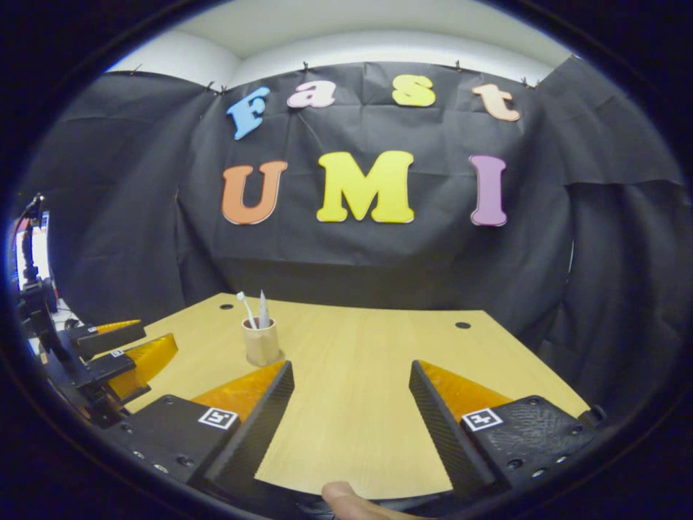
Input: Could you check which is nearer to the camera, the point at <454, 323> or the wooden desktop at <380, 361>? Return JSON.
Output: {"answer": "wooden desktop at <380, 361>"}
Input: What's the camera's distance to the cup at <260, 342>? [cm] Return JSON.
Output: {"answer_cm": 41.8}
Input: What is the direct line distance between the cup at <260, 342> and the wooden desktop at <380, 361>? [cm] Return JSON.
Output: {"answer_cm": 26.4}
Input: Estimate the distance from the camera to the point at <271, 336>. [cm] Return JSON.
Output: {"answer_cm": 43.7}
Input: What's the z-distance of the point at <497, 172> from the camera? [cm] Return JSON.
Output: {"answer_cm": 62.5}
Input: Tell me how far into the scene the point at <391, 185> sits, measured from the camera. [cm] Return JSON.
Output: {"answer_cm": 72.4}
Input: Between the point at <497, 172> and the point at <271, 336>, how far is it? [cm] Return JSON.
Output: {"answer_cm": 87.9}
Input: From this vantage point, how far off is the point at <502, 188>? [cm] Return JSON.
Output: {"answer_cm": 63.3}
